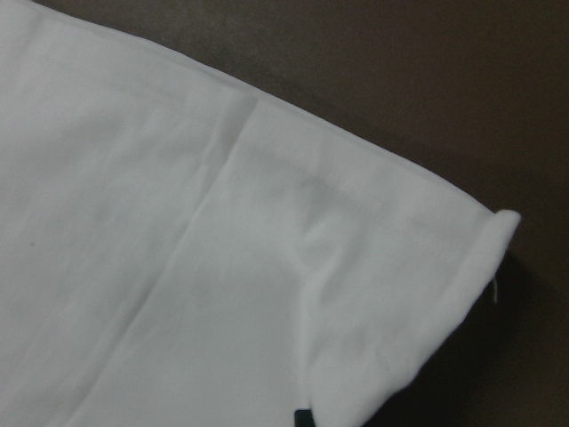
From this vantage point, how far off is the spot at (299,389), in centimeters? 17.1 cm
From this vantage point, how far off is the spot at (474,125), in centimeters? 17.4 cm
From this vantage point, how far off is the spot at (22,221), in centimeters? 21.3 cm
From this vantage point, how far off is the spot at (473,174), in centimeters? 17.1 cm
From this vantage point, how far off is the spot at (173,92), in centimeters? 20.0 cm
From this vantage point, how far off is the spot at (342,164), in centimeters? 18.2 cm
